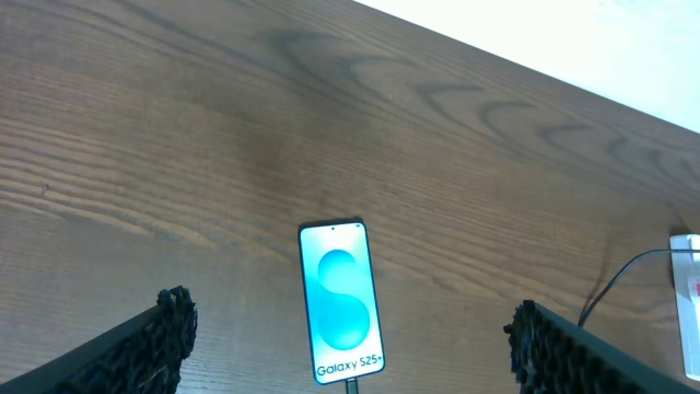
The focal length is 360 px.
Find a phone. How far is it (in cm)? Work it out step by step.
Location: (334, 241)
Edges: (306, 304), (376, 296)
Apparent span = sqrt((376 - 306)^2 + (304 - 296)^2) = 70 px
Actual span: about 7.4 cm
Distance = focal length * actual span / apparent span = 360 * 7.4 / 70 = 38.1 cm
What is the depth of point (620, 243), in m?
0.518
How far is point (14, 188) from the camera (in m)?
0.314
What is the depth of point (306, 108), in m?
0.415
